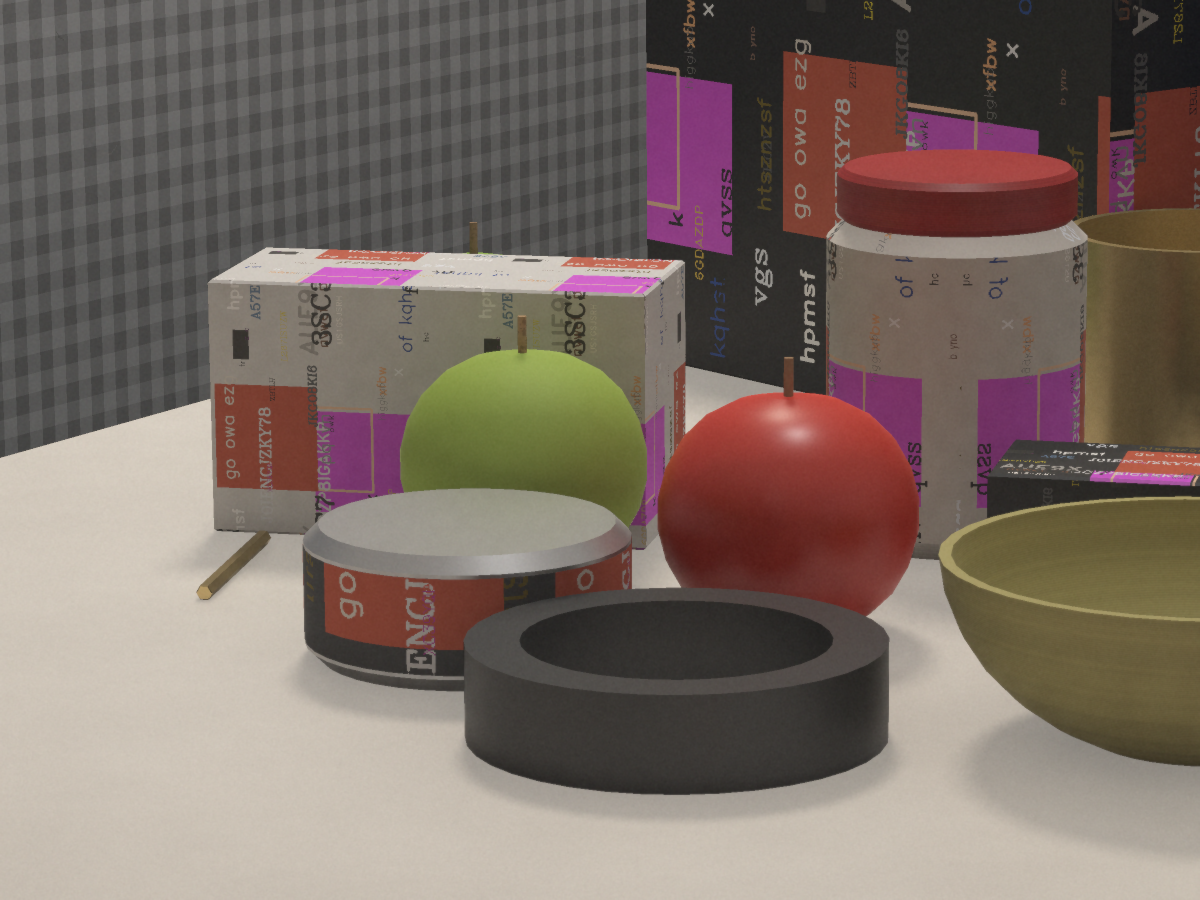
- How far off is the jar located at (958, 314) from whoever took this picture? (in metres) Round it. Digits only.
= 1.3
- Need depth of the can located at (445, 575) from the camera. (in metres) Round it. Digits only.
= 1.1
- Let me know the depth of the box located at (386, 337). (in metres) Round it. Digits only.
= 1.3
- Which one is closer up, pixel (1090, 437) or pixel (411, 660)?
= pixel (411, 660)
- Depth reading at pixel (1070, 116)? (in metres) Round it. Digits only.
= 1.4
- Who's farther from the camera here, pixel (879, 198) or pixel (604, 743)?
= pixel (879, 198)
